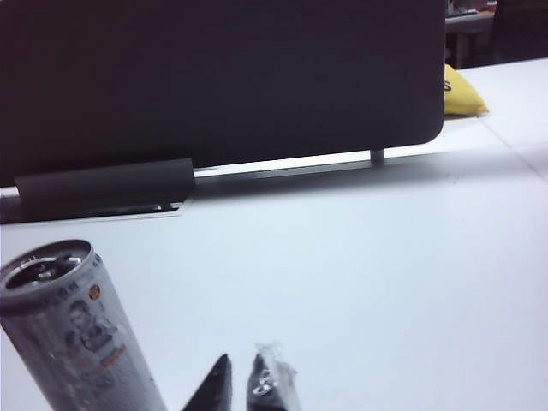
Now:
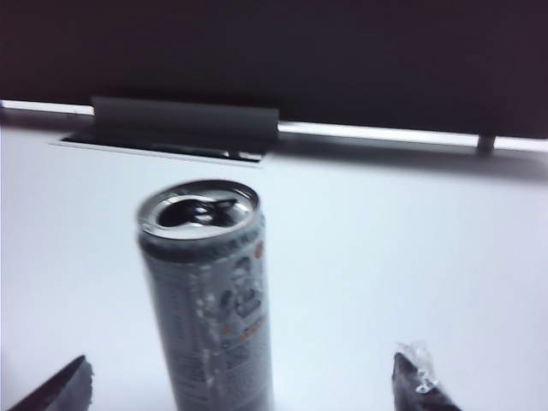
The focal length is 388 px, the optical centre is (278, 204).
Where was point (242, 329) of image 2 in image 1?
[98, 361]
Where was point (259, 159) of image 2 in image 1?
[177, 207]
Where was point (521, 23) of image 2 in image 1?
[375, 50]
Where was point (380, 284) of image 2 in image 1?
[274, 299]
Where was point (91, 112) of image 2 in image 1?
[17, 192]
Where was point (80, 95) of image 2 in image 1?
[6, 178]
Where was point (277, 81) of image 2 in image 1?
[186, 133]
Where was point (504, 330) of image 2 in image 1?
[372, 317]
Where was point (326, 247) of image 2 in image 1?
[231, 277]
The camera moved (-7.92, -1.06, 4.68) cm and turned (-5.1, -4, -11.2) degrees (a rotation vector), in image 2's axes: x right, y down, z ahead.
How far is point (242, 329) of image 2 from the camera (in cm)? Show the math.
In image 1: (98, 361)
Lens distortion: small
With the camera's turn undone = (98, 361) rotated by (5.1, 4, 11.2) degrees = (112, 285)
Parallax in x = 112 − 242 = -130 px
Pixels from centre = 112 − 278 = -166 px
Depth = (focal length × move right − pixels from centre × move ahead) ÷ parallax = (388 × (-7.92) − (-166) × 4.68) ÷ (-130) = (-3072.96 − (-776.88)) ÷ (-130) = -2296.08 ÷ (-130) = 17.7 cm
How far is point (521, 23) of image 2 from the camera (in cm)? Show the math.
In image 1: (375, 50)
Lens distortion: small
With the camera's turn undone = (375, 50) rotated by (5.1, 4, 11.2) degrees = (442, 31)
Parallax in x = 442 − 521 = -79 px
Pixels from centre = 442 − 278 = 164 px
Depth = (focal length × move right − pixels from centre × move ahead) ÷ parallax = (388 × (-7.92) − 164 × 4.68) ÷ (-79) = (-3072.96 − 767.52) ÷ (-79) = -3840.48 ÷ (-79) = 48.6 cm
